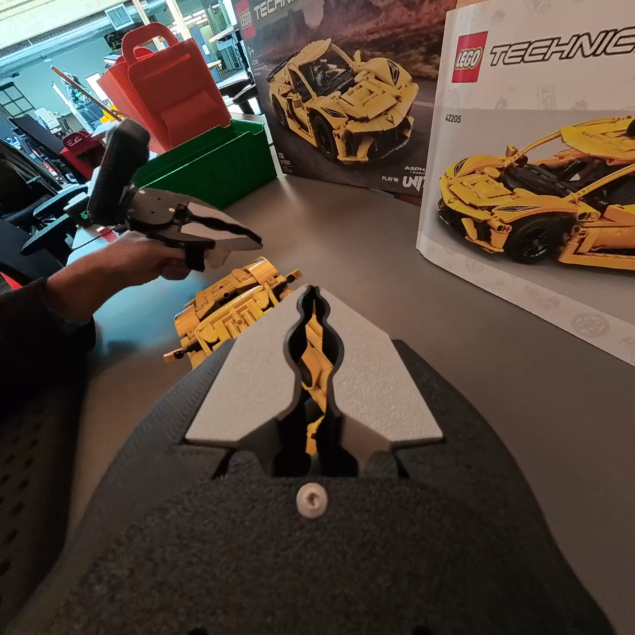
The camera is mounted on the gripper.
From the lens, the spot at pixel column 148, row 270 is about 14.1 in away.
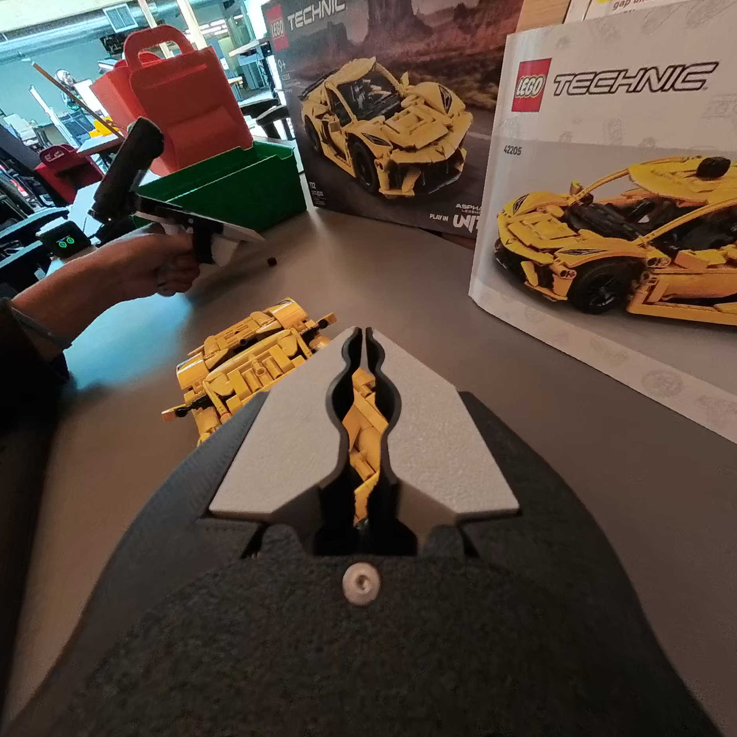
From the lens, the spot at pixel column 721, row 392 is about 7.4 in away.
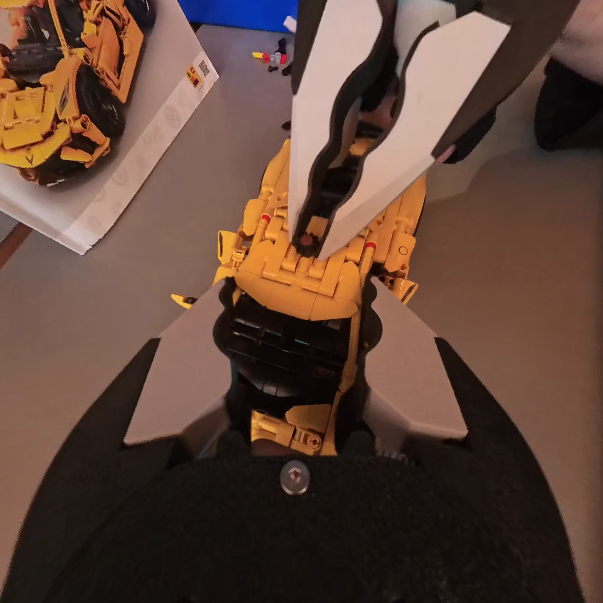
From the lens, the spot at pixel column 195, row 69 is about 11.4 in away.
